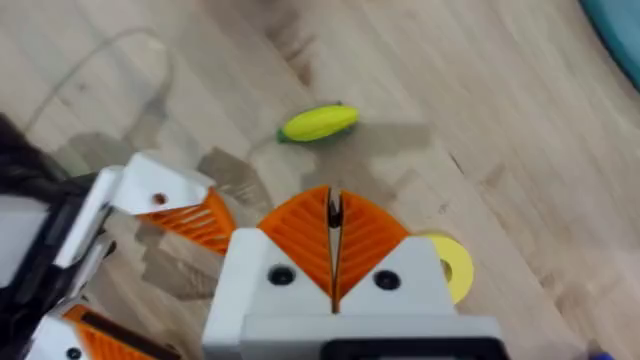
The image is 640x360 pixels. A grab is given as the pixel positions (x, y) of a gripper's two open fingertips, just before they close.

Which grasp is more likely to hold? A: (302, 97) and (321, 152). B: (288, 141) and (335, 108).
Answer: A

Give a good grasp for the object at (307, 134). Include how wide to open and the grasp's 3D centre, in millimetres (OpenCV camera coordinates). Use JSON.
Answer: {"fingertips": [[309, 101], [322, 146]], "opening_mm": 52, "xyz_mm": [-9, -57, 412]}

